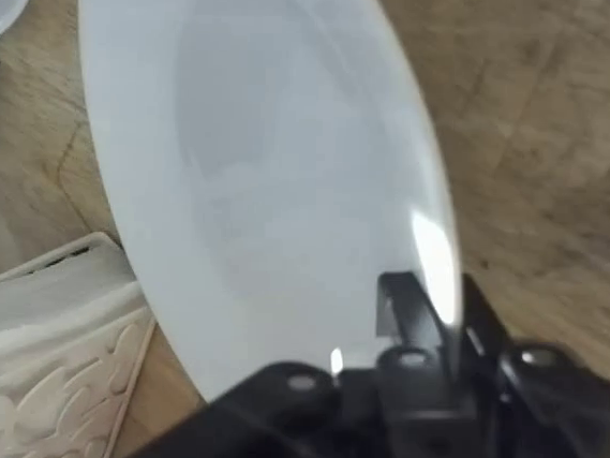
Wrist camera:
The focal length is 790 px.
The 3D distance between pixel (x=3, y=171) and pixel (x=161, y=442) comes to 27 cm.
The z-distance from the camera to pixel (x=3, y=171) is 35 cm.
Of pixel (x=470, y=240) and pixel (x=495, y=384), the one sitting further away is pixel (x=470, y=240).
